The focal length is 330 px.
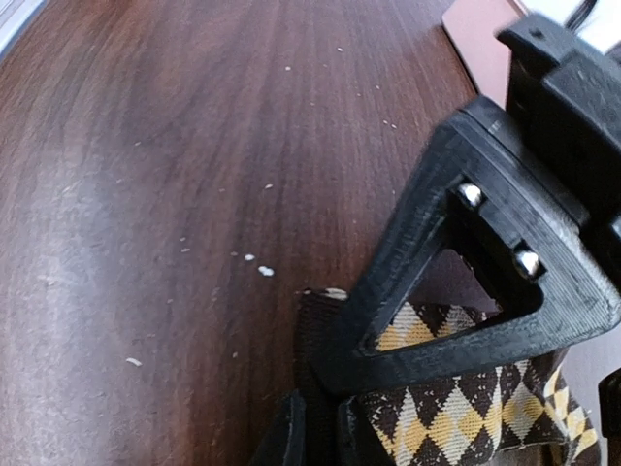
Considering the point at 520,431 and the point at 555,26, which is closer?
the point at 555,26

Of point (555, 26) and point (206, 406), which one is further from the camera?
point (206, 406)

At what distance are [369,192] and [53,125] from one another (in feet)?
0.428

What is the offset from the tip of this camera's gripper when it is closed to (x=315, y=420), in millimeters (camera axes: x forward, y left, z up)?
(-3, 1, -3)

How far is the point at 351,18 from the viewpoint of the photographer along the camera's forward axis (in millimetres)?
200

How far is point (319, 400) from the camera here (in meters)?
0.091

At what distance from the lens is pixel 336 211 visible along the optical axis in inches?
5.13

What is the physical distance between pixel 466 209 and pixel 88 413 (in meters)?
0.115

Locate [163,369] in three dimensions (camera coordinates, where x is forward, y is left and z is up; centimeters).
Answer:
(8.2, 4.4, -4.0)

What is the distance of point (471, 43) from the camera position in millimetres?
253

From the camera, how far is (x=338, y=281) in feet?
0.392

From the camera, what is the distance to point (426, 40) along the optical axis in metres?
0.247

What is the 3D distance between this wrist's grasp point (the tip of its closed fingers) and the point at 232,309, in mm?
41

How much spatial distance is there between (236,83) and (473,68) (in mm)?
232

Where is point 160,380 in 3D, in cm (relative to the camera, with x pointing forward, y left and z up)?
(8.0, 4.4, -4.3)

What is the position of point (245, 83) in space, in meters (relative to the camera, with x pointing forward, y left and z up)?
(0.133, 0.031, 0.065)

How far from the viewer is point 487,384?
12.5 centimetres

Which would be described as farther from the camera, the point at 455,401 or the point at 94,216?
the point at 455,401

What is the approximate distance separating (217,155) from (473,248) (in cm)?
9.2

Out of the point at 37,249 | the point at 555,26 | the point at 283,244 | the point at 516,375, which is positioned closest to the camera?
the point at 555,26

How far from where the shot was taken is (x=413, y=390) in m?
0.110

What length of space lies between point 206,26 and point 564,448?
1.052 feet

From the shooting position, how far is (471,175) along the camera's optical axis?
72 millimetres

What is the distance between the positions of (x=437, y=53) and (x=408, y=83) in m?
0.085

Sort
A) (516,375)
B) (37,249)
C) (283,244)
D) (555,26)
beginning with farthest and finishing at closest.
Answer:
(516,375) > (283,244) > (37,249) > (555,26)

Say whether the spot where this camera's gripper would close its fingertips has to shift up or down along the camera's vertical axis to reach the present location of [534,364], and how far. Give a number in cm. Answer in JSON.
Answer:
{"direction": "down", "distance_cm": 2.0}

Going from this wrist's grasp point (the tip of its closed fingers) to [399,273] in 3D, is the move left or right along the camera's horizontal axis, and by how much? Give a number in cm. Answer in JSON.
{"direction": "right", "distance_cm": 2.0}
